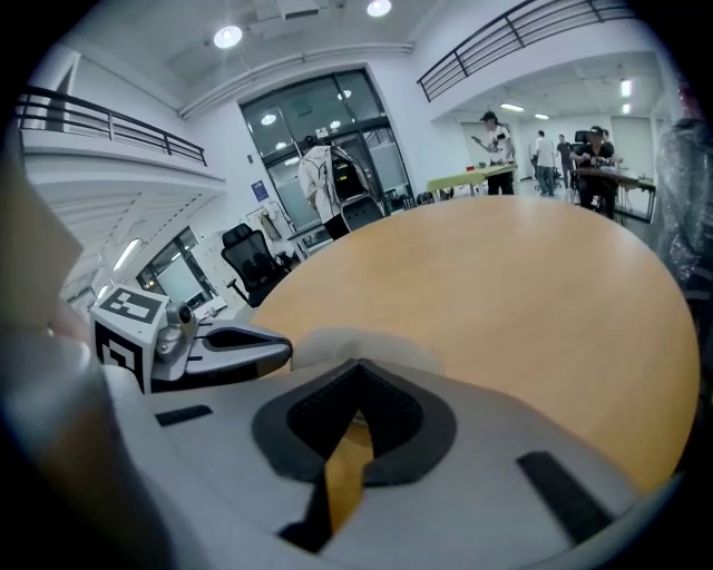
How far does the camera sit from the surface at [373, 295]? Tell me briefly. Estimated at 0.30 m.
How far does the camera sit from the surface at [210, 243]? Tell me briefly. Estimated at 3.16 m.
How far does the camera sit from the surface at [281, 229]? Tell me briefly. Estimated at 3.69 m.
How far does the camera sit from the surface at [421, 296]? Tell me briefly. Estimated at 0.25 m.
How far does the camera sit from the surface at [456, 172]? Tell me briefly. Estimated at 4.04 m.
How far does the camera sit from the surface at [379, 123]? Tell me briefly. Estimated at 3.49 m.
